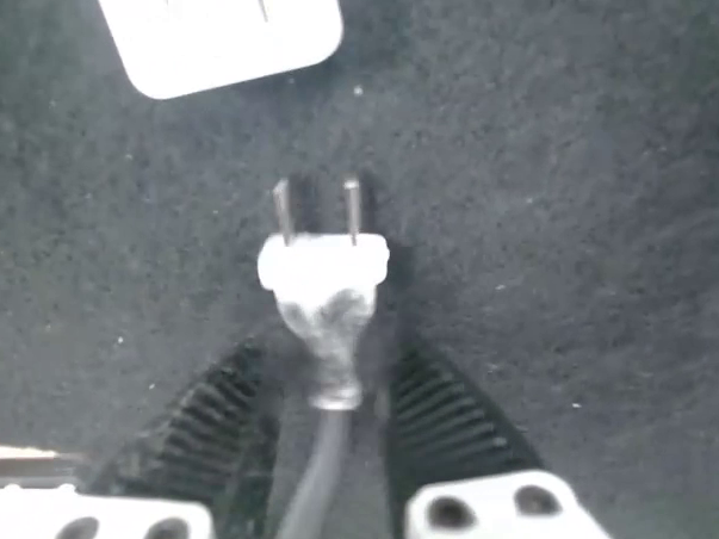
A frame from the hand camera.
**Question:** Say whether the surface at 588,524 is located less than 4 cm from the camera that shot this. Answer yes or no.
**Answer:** no

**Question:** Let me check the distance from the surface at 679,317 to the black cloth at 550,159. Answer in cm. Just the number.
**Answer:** 4.6

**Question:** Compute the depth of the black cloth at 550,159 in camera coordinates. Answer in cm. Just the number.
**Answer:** 9.8

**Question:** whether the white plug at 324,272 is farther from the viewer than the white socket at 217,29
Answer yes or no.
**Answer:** yes

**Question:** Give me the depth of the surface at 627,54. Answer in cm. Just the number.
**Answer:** 8.9

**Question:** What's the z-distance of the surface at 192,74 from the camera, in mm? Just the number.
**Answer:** 76

